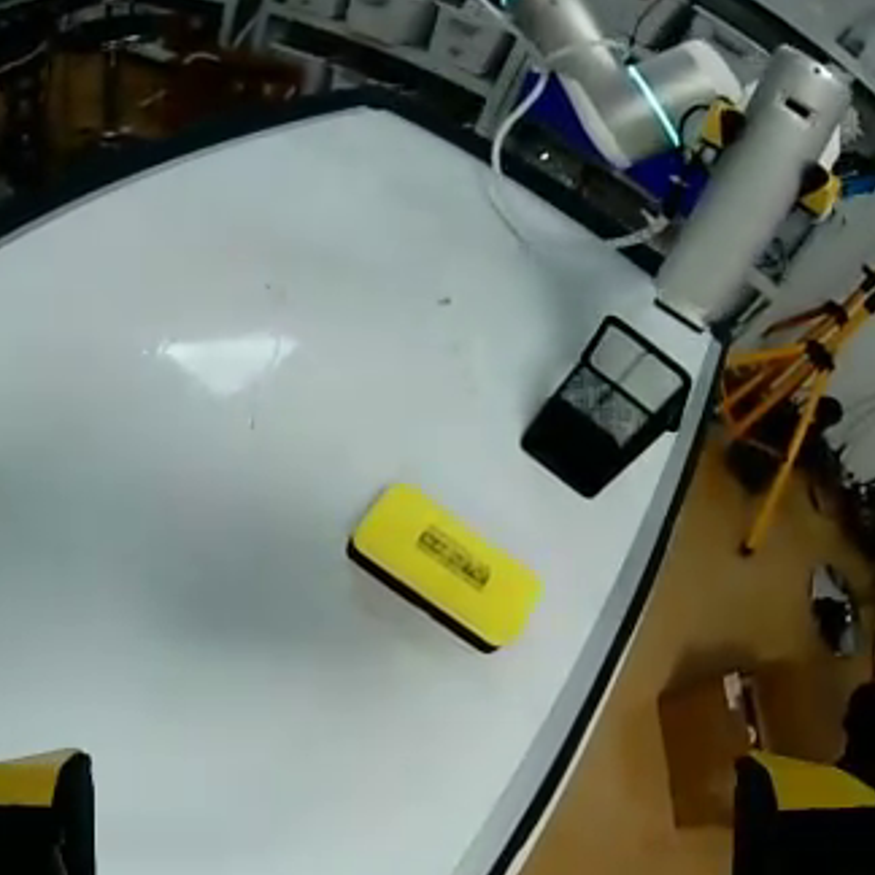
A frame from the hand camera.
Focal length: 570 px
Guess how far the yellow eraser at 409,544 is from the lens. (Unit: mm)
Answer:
Somewhere near 318 millimeters.
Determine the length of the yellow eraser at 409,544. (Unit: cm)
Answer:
Around 10.7 centimeters, longest side.
